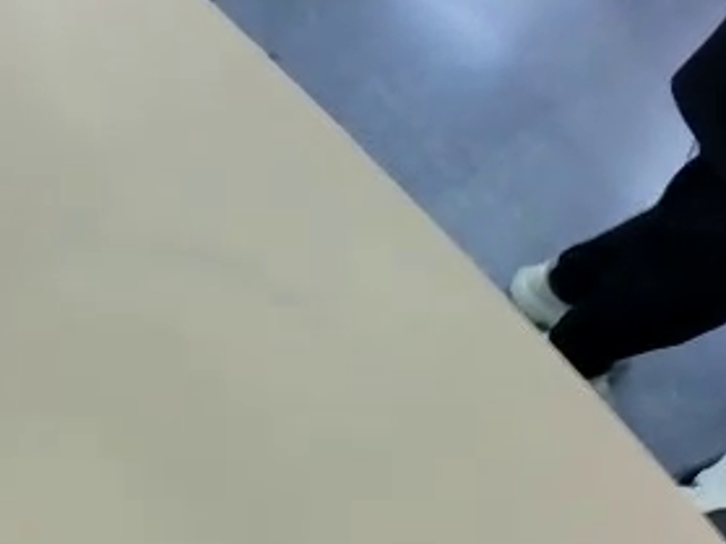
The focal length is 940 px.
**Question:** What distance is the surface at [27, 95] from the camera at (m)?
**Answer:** approx. 0.917 metres

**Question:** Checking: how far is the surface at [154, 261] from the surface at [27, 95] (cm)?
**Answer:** approx. 24.0 centimetres

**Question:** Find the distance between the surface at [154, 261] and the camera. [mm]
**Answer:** approx. 851 millimetres

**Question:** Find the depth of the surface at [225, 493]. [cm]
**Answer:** approx. 75.5 centimetres

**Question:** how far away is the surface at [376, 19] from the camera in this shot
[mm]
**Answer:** approx. 2442 millimetres

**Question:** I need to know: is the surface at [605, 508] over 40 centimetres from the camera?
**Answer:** yes

